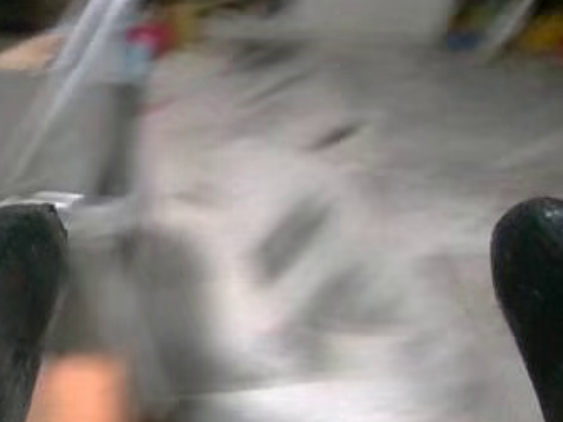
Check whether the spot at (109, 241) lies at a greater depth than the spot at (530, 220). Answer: Yes.
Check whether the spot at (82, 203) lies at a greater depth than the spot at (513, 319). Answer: Yes.
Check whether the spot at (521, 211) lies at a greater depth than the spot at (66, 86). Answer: No.
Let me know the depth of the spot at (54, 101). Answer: 72.1 cm.
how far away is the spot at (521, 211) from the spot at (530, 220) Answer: 0.3 cm.
